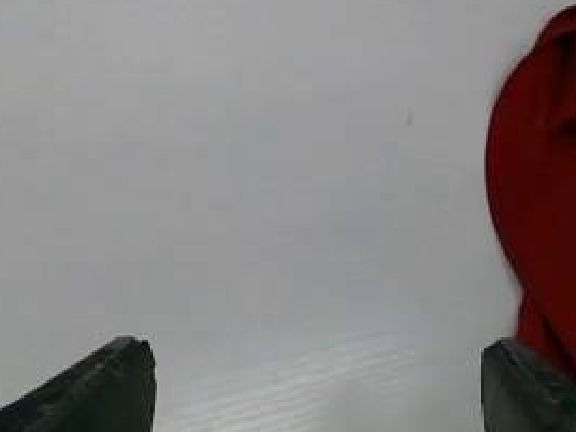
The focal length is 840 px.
depth of the spot at 278,177
Round it. -> 0.47 m
Is the distance from the camera to the spot at 531,82 smaller than the distance from the camera to the spot at 140,203? -> no
distance from the spot at 190,248 to the spot at 140,203? Round it. -> 0.03 m
How far back from the lens is the spot at 110,69? Round it. -> 0.46 m
Next, the distance between the spot at 110,69 and the spot at 213,196. Round it. -> 0.09 m
How far does the spot at 274,22 lie from the point of view of this shot? Round it. -> 0.51 m
The spot at 274,22 to the spot at 278,177, how far? Round it. -> 0.10 m
